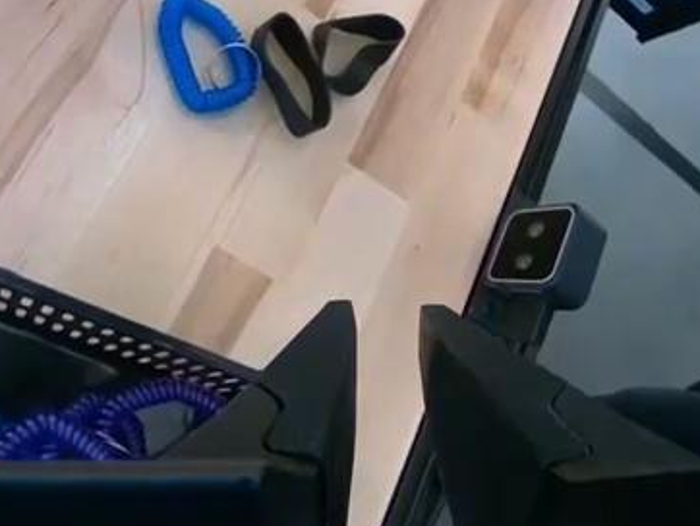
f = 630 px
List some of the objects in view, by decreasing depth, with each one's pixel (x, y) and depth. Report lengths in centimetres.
- black band: [385, 31]; 31.4 cm
- small square camera: [554, 252]; 29.9 cm
- black band: [291, 35]; 28.8 cm
- blue spiral wristband: [126, 432]; 23.6 cm
- blue spiral wristband: [116, 418]; 23.1 cm

